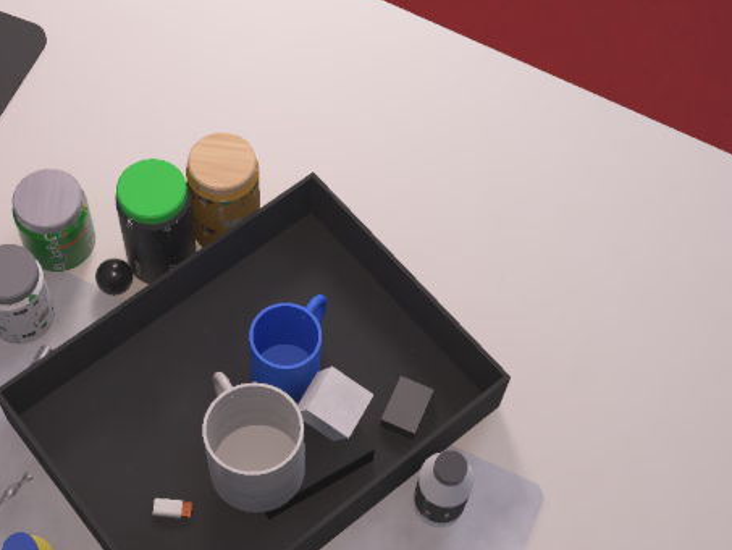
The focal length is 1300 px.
From the spot at [296, 466] to the ball at [113, 277] it is 0.30 meters.
The nearer to the camera, of the spot at [83, 47] and the spot at [136, 379], is the spot at [136, 379].
The camera depth at the jar at [154, 217] is 1.25 meters.
The spot at [189, 291] lies at roughly 1.36 meters from the camera.
